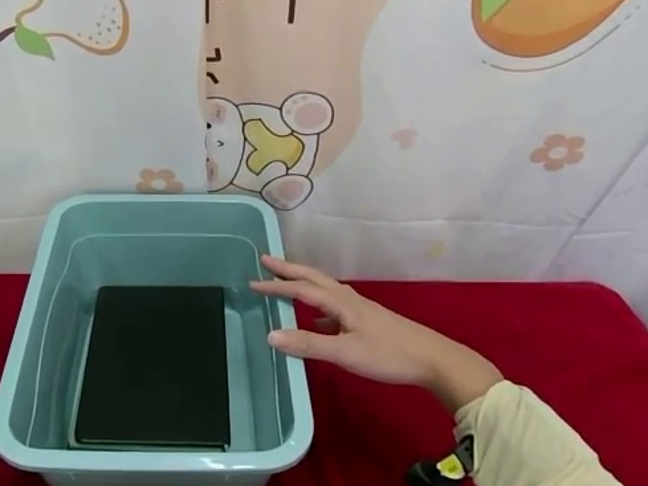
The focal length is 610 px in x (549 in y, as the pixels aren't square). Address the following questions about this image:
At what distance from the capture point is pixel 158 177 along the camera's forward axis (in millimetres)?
620

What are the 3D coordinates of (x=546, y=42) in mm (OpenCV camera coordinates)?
(187, -194, 595)

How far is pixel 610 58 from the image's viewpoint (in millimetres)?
615

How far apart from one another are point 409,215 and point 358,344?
287 mm

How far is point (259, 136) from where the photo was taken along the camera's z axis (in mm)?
623

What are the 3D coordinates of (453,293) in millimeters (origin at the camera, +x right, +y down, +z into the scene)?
(155, 69, 830)

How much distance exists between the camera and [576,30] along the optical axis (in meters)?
0.591

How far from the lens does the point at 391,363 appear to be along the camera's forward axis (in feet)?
1.536

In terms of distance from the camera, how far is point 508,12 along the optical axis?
0.568 meters

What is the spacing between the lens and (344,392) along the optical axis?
0.655 m

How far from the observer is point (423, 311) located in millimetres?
803

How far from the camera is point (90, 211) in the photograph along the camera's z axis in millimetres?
598

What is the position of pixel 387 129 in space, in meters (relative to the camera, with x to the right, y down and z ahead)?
(0.059, -0.124, 0.634)
